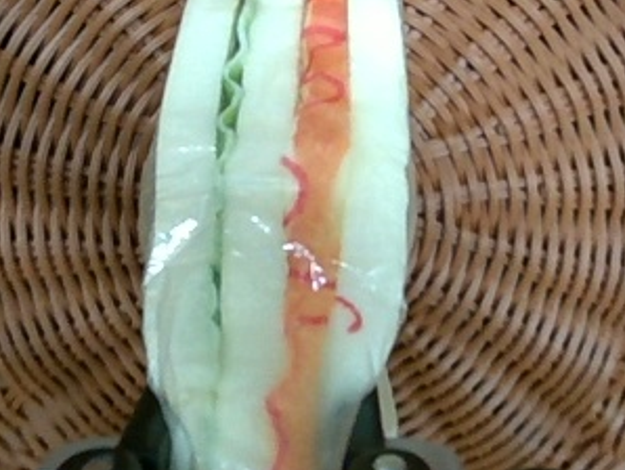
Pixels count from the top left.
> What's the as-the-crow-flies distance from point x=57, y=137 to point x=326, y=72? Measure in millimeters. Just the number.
95
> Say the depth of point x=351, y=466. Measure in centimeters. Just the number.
12.4
